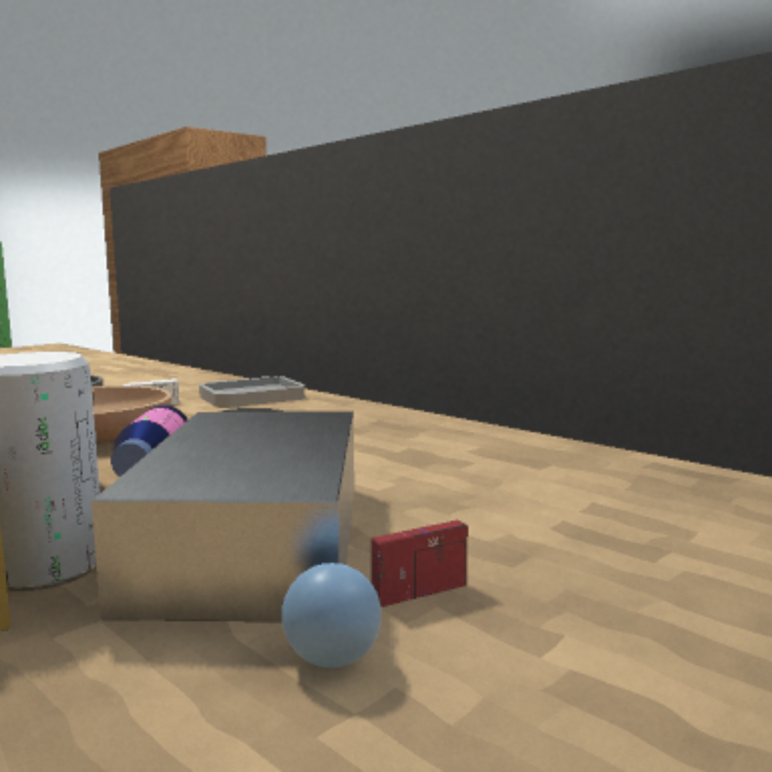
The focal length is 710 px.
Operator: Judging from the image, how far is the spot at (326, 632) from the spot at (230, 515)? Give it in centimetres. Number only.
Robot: 8
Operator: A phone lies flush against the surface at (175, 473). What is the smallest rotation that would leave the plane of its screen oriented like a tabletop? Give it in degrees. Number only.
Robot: 0
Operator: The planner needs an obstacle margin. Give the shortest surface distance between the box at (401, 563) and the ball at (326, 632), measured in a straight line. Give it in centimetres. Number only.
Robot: 3
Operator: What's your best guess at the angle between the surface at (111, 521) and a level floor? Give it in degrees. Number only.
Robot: 90
